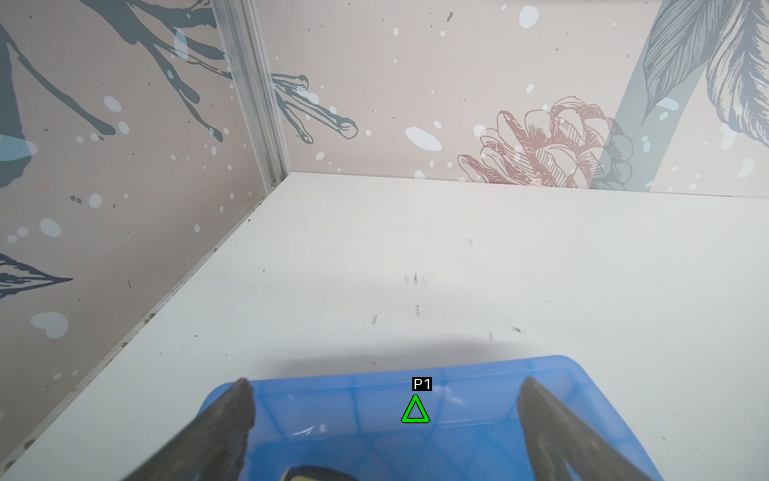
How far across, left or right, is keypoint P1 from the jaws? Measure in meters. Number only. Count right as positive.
+0.020
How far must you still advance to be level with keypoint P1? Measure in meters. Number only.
0.033
